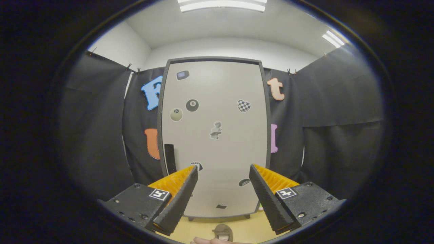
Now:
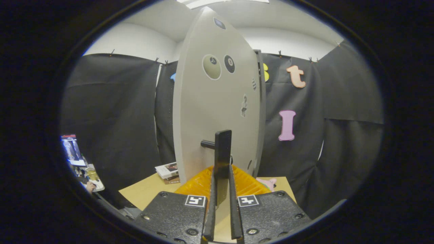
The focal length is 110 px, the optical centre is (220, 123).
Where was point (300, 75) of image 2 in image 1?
[279, 87]
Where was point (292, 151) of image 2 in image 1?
[275, 162]
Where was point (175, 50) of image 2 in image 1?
[148, 57]
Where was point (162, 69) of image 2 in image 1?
[132, 78]
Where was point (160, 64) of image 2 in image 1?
[132, 72]
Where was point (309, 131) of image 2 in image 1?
[289, 142]
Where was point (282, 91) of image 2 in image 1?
hidden
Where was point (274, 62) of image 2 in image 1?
hidden
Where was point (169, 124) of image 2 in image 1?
[140, 144]
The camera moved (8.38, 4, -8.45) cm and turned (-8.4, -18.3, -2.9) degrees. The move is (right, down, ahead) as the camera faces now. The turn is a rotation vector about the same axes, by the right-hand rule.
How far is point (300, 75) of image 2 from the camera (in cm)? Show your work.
Same point in image 1: (279, 87)
Lens distortion: too large to triangulate
Depth by eye ~ 66.6 cm
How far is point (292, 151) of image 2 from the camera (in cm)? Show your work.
Same point in image 1: (275, 162)
Lens distortion: too large to triangulate
Depth by eye ~ 77.4 cm
